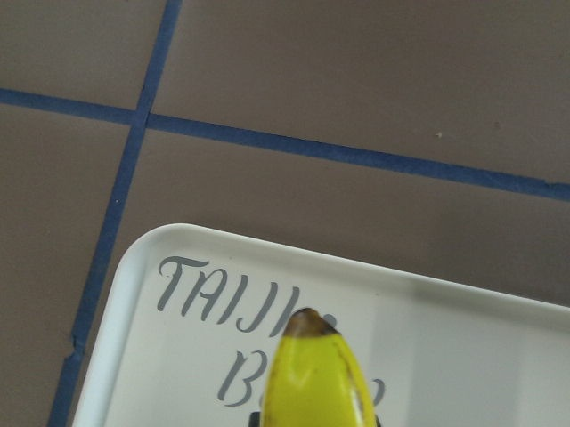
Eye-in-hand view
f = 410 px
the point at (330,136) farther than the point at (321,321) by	9 centimetres
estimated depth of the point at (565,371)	20 centimetres
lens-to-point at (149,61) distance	26 centimetres
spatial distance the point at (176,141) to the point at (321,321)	15 centimetres
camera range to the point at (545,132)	23 centimetres
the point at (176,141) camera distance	25 centimetres
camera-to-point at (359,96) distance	24 centimetres
